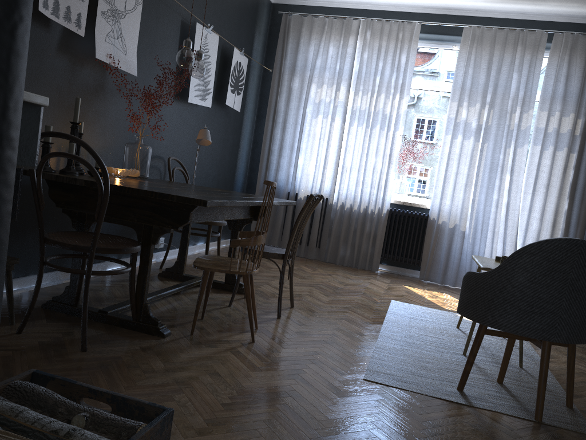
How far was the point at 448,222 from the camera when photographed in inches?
217

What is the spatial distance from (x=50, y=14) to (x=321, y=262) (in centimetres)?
386

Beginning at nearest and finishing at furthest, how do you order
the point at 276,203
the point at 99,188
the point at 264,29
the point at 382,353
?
1. the point at 99,188
2. the point at 382,353
3. the point at 276,203
4. the point at 264,29

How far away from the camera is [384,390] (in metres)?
2.29

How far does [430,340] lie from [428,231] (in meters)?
2.54

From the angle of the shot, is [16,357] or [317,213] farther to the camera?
[317,213]

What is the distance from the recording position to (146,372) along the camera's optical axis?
2087 mm

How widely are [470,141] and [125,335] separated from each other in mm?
4280

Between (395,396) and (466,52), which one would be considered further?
(466,52)

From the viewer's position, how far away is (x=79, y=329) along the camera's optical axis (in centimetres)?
247

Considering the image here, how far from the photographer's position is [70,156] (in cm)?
212

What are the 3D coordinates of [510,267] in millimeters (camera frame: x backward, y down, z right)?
(-2211, 170, 949)

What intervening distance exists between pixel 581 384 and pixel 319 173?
3.70 meters

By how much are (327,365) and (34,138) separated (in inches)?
69.3

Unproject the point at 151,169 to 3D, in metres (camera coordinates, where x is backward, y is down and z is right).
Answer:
(-4.13, -0.48, -1.15)

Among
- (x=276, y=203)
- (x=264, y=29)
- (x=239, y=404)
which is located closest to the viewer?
(x=239, y=404)

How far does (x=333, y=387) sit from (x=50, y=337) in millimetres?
1306

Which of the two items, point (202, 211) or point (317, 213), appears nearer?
point (202, 211)

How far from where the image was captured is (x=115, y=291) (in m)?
3.26

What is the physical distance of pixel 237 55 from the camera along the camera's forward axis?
5.13m

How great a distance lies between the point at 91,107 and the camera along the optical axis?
330 centimetres

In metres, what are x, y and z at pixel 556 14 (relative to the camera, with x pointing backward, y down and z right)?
(-5.28, -2.23, 2.74)

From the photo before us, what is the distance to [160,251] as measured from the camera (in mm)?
4490
